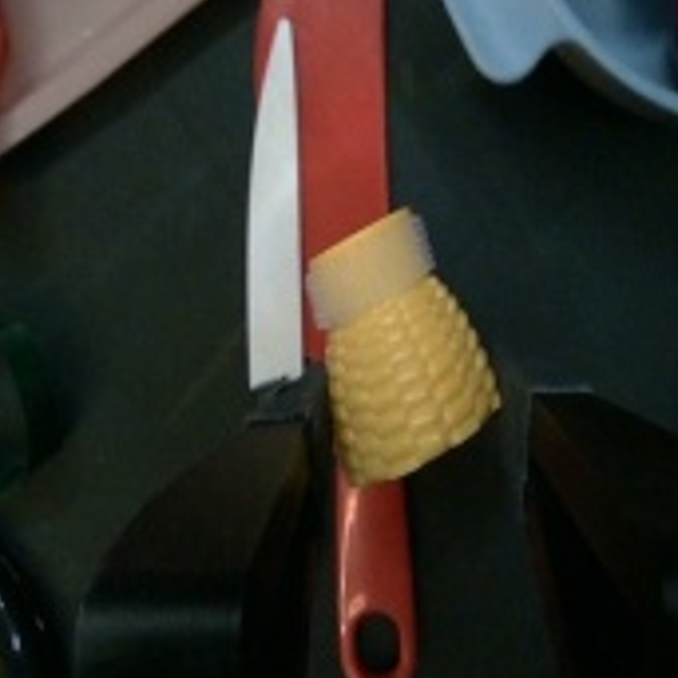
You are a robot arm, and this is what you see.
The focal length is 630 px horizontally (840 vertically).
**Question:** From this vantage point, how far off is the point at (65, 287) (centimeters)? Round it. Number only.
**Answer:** 21

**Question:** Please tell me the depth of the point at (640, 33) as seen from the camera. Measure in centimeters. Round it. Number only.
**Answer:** 17

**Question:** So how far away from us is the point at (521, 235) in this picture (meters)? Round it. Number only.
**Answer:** 0.19

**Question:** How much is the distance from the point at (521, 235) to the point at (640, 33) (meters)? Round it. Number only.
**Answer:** 0.06

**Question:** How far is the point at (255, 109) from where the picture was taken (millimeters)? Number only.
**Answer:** 193

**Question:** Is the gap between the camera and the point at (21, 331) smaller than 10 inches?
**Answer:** yes

